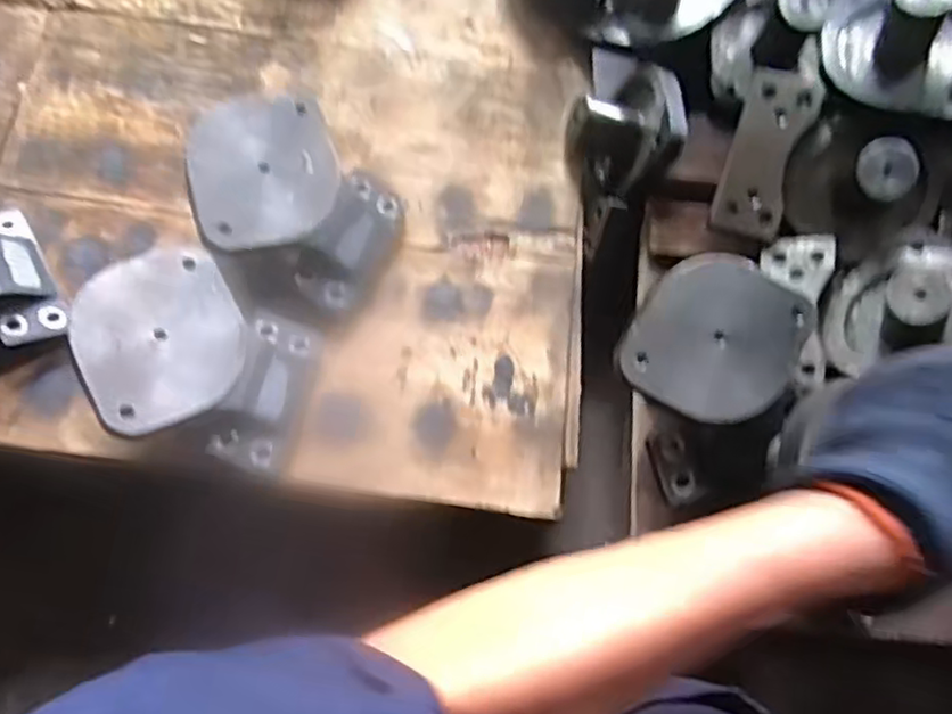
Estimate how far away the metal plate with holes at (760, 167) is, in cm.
71.9
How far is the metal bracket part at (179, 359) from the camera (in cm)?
66.5
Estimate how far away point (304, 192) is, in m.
0.675
